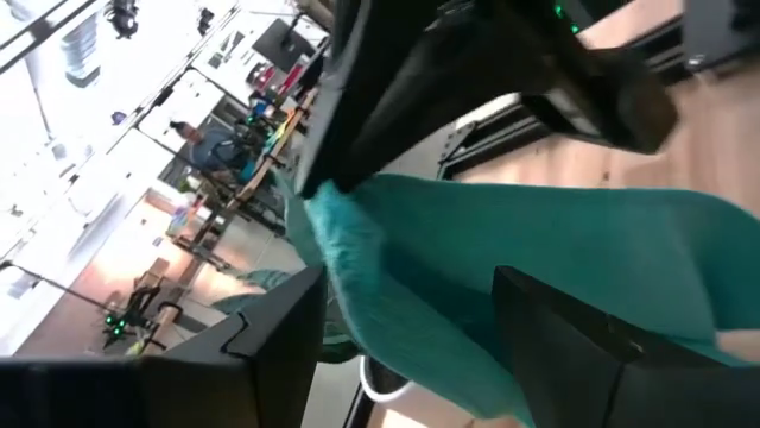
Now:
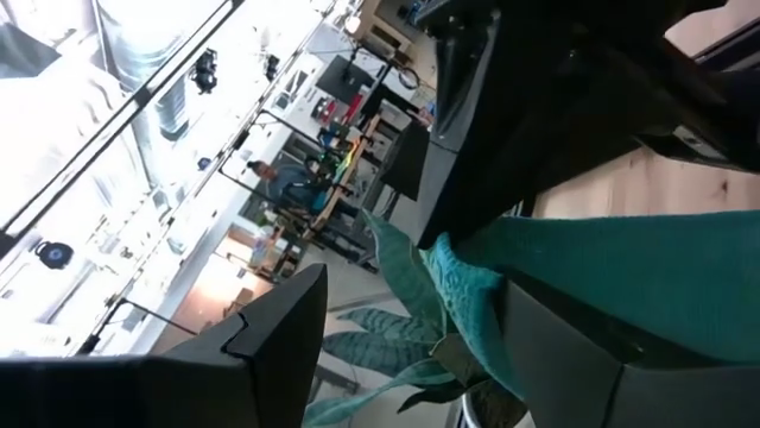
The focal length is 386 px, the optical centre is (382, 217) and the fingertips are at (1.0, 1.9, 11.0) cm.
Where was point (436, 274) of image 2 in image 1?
[319, 225]
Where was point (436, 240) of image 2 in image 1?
[320, 189]
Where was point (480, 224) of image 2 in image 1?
[365, 175]
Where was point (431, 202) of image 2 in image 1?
[315, 144]
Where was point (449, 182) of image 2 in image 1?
[334, 122]
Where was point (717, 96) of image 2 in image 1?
[595, 69]
